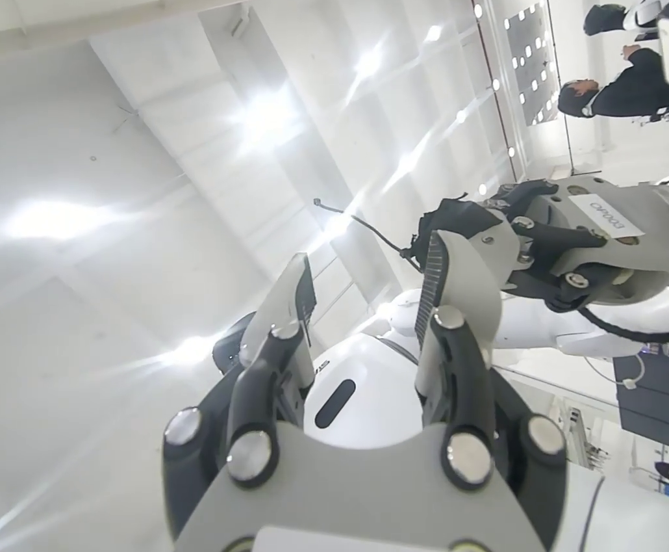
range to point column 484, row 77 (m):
5.89
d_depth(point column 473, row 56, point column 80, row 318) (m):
1.26
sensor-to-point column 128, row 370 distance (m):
4.85
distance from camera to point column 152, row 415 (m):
5.05
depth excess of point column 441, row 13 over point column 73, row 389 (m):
0.87
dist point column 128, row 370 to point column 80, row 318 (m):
0.99
